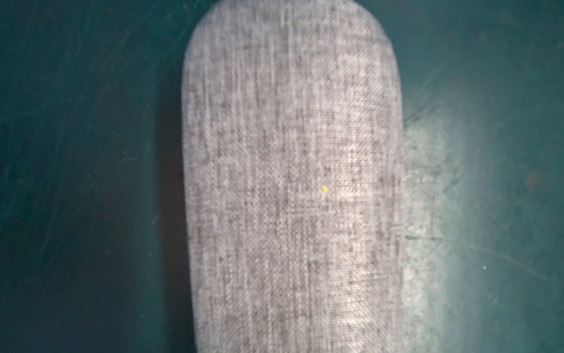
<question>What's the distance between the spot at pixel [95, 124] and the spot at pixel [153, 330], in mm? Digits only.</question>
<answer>73</answer>
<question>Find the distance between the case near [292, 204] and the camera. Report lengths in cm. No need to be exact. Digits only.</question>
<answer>6</answer>
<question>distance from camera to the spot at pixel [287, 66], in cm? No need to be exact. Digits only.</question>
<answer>6</answer>
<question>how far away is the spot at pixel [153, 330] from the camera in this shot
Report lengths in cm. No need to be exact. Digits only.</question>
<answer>9</answer>
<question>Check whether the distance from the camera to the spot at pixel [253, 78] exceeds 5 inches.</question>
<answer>nope</answer>
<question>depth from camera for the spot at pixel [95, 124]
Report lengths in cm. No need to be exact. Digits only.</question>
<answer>10</answer>
